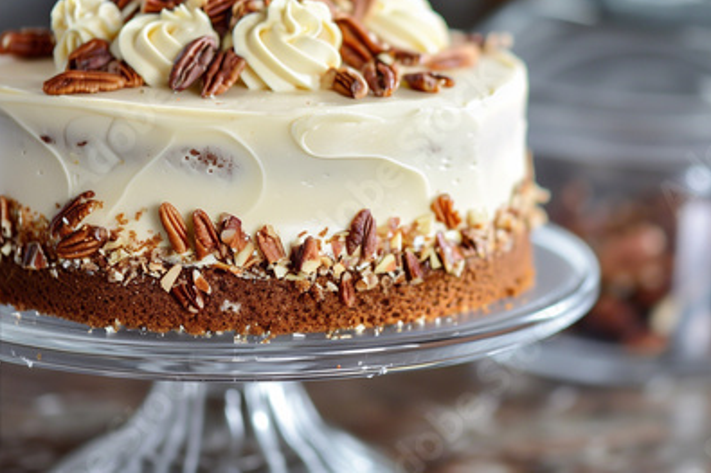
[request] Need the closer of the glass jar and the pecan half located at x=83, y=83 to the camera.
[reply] pecan half
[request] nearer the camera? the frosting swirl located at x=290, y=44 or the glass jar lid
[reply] frosting swirl
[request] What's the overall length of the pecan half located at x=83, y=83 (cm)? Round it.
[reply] 3
